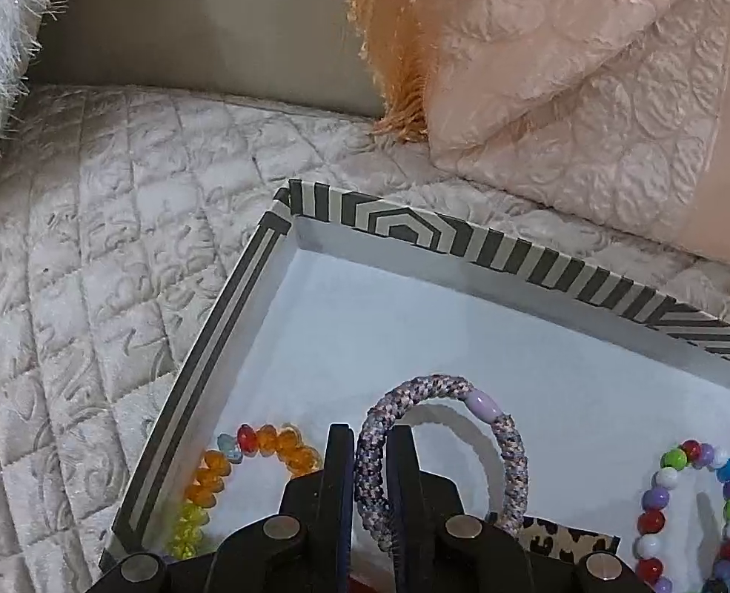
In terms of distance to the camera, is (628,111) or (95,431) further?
(628,111)

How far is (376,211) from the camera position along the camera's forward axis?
0.517ft

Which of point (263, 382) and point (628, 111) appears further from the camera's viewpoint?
point (628, 111)

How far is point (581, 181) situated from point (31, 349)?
26.5 centimetres

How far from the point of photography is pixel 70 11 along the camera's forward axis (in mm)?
228

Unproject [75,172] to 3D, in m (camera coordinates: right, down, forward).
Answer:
(-0.165, -0.074, 0.217)

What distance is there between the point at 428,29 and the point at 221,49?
0.489 ft

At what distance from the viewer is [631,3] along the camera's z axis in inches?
5.03

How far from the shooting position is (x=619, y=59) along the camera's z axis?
164 millimetres

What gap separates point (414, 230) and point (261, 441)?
0.089 metres

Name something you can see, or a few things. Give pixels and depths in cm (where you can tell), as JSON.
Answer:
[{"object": "quilted bedcover", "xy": [0, 330], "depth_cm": 16.4}, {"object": "woven bracelet", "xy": [427, 388]}, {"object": "tray", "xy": [557, 270], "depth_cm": 15.1}, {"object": "orange-and-yellow bead bracelet", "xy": [239, 470]}]

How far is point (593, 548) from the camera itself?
12.0 centimetres

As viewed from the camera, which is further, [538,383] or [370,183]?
[370,183]

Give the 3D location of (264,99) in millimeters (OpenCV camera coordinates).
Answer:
(-65, -130, 276)

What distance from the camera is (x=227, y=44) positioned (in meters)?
0.250

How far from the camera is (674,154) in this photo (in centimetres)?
17.4

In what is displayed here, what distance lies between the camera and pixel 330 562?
6.7 centimetres

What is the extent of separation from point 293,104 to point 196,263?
0.141 metres
